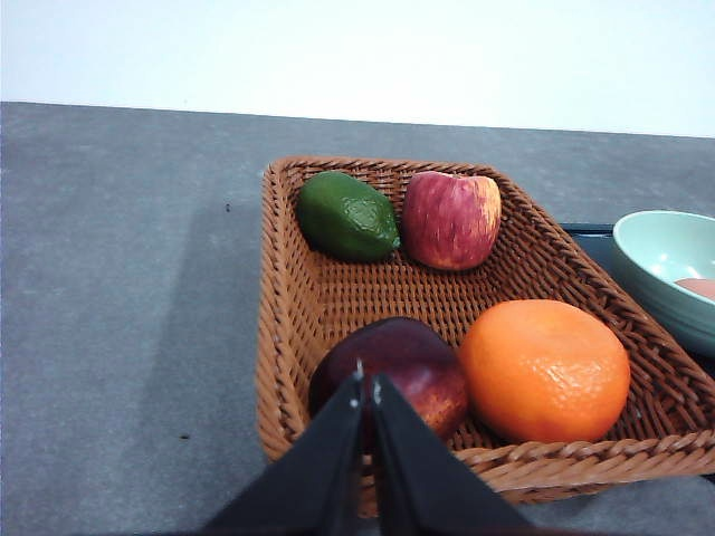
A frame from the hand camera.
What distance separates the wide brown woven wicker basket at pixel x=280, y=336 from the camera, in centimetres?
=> Approx. 22 centimetres.
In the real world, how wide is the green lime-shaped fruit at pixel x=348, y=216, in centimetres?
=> Approx. 6 centimetres.
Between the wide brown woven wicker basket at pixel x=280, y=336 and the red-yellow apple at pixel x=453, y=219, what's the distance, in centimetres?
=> Approx. 16 centimetres.
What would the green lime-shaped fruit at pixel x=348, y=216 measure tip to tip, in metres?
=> Approx. 0.08 metres.
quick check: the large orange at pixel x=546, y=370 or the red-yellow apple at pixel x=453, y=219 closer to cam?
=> The large orange.
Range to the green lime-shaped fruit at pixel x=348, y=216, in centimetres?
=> Approx. 35 centimetres.
